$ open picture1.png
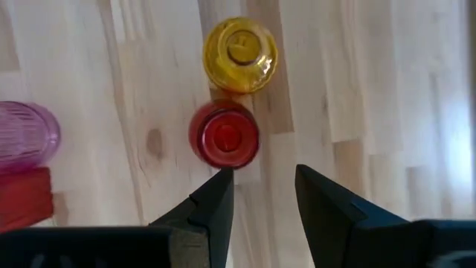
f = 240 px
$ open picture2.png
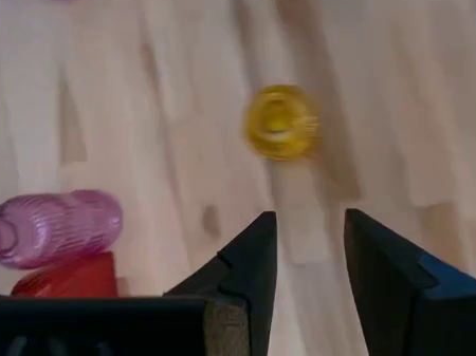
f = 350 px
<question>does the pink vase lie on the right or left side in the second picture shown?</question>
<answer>left</answer>
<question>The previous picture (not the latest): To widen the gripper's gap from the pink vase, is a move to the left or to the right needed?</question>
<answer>right</answer>
